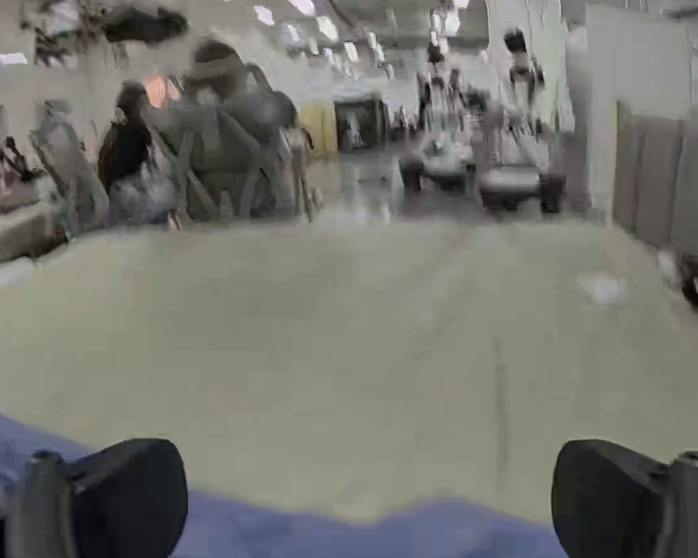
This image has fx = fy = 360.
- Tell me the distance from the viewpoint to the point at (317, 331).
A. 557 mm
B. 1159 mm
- A
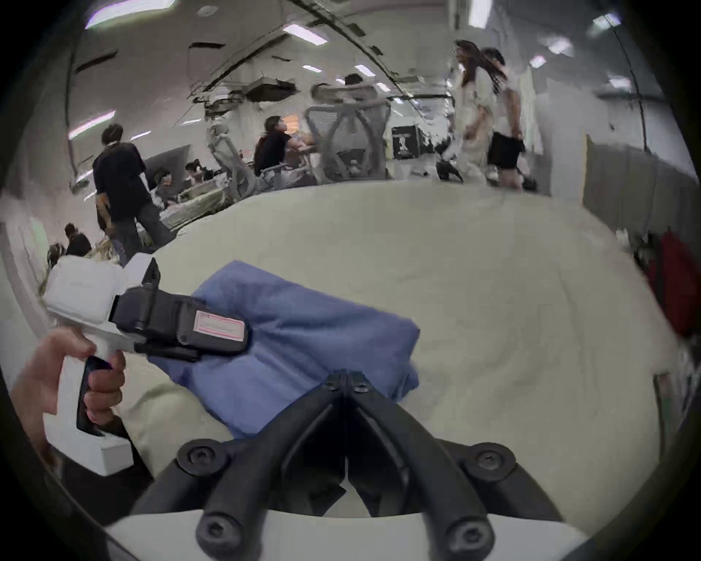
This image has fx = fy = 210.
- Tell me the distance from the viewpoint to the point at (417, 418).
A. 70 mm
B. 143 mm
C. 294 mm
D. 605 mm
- B
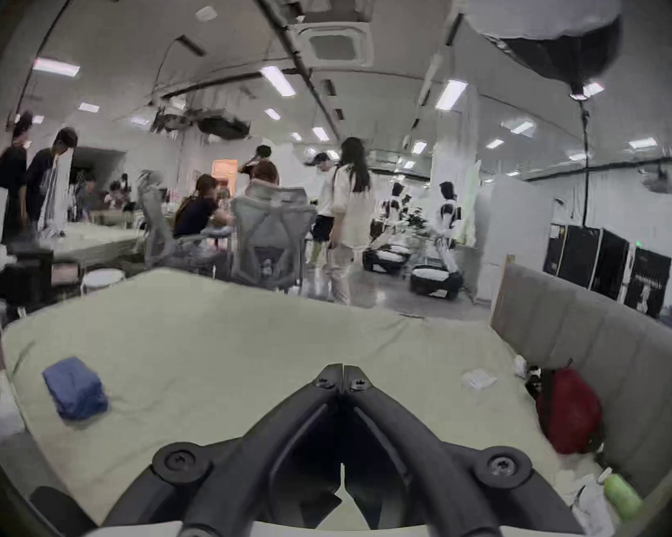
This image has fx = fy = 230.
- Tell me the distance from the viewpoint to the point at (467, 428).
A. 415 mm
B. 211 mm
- A
